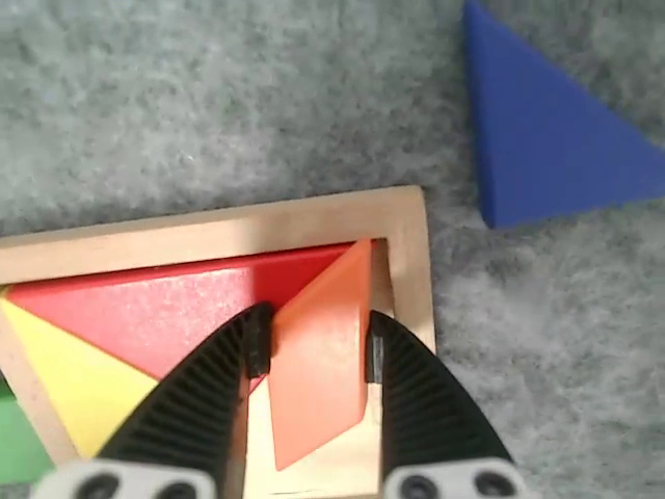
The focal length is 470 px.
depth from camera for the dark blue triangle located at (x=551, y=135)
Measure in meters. 0.098
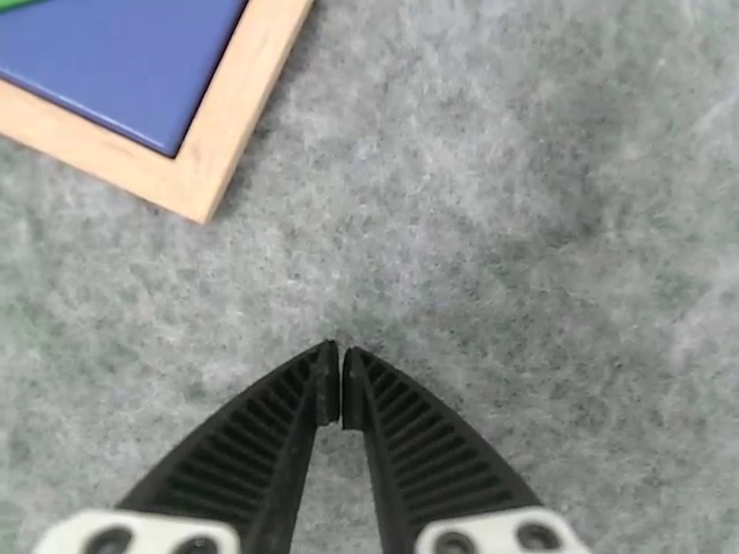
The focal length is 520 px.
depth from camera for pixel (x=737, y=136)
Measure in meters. 0.139
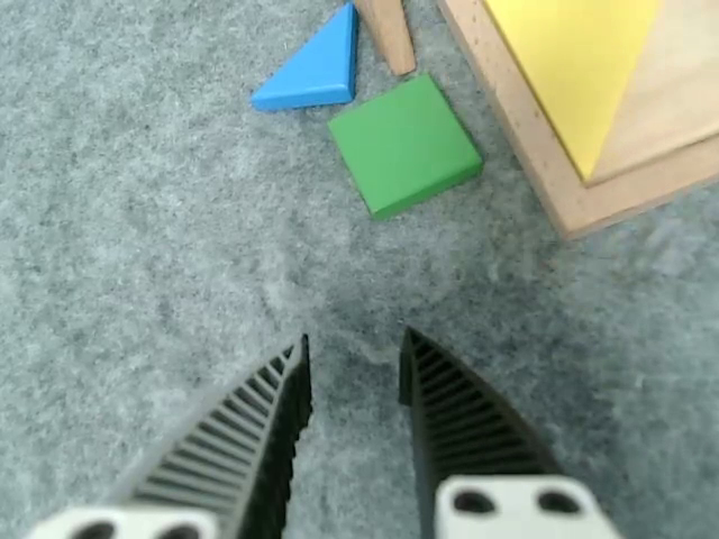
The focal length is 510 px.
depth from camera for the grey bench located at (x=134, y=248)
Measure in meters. 0.170
